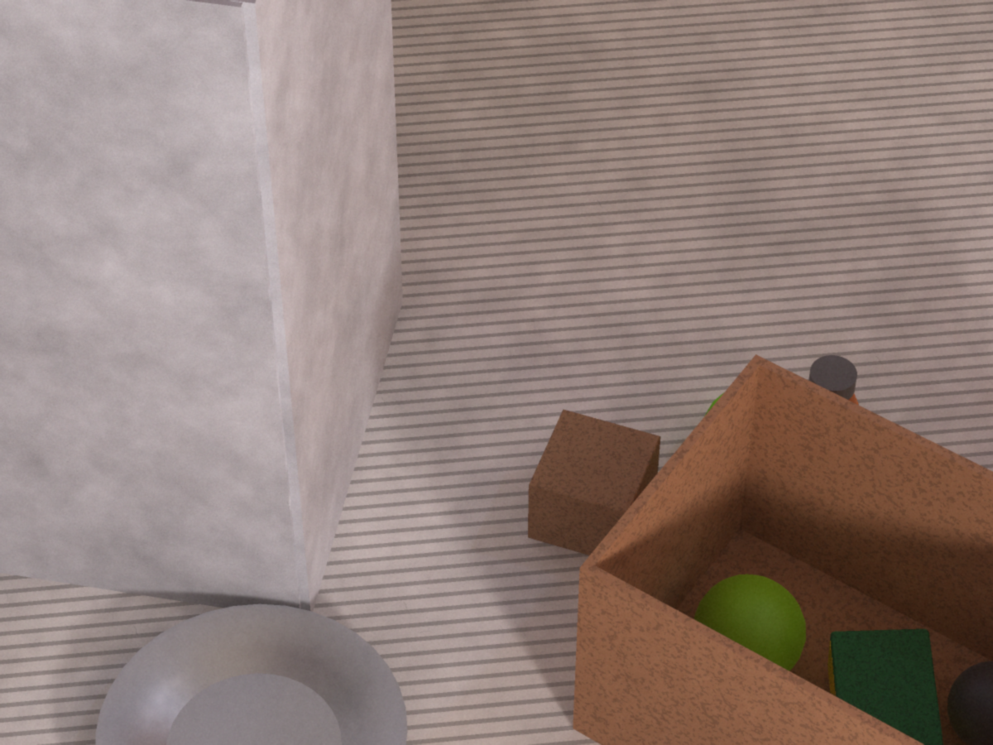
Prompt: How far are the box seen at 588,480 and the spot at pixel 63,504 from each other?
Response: 0.34 meters

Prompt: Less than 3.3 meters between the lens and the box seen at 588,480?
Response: Yes

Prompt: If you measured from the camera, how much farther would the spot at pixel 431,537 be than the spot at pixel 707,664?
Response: 0.24 meters

